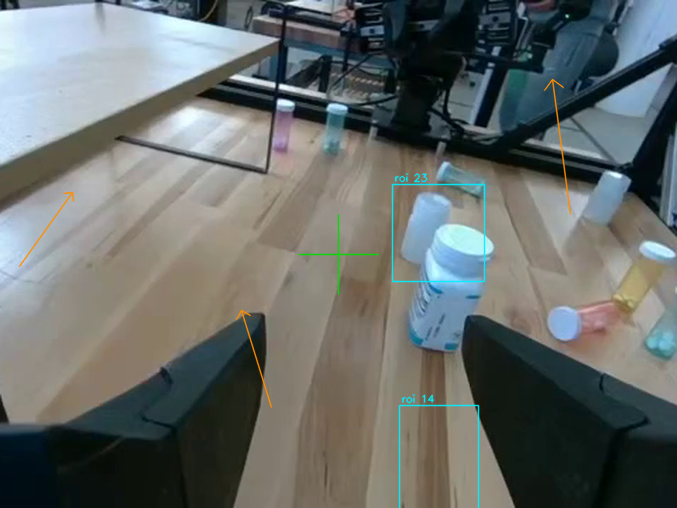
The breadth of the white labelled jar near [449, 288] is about 0.042 m.
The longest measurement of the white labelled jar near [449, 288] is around 0.091 m.
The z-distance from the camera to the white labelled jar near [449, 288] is 0.301 m.
